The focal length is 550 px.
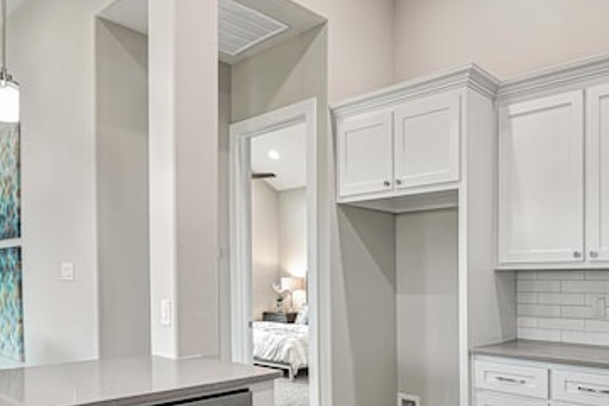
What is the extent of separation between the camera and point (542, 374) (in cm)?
254

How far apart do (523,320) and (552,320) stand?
180mm

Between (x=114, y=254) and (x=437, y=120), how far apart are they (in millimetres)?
2242

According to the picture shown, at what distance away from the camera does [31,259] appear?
4510 millimetres

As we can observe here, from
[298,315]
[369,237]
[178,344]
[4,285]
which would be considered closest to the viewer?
[178,344]

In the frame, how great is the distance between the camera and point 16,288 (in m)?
4.82

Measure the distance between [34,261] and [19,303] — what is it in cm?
55

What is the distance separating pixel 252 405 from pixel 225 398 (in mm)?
152

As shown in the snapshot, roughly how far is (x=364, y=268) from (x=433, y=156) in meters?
0.99

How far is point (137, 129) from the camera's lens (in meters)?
3.94

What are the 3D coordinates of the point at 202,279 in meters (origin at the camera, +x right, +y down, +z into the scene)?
(-0.49, 0.38, 2.70)

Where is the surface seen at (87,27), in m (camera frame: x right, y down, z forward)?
(-1.42, -1.15, 3.94)

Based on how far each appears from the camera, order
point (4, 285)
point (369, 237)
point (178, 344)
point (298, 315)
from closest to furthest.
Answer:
point (178, 344) < point (369, 237) < point (4, 285) < point (298, 315)

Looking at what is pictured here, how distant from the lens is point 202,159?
278 cm

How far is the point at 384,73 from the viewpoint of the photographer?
4.08m

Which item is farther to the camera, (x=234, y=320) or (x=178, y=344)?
(x=234, y=320)

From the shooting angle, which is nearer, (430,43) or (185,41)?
(185,41)

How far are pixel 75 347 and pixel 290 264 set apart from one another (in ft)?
19.5

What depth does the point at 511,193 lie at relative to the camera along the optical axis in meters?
3.01

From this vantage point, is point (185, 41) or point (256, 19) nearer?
point (185, 41)

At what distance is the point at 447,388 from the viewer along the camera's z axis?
3.52m

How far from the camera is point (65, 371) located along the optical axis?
2.28 metres

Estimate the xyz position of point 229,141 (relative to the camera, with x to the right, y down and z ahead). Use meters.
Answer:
(-0.57, -0.47, 4.45)
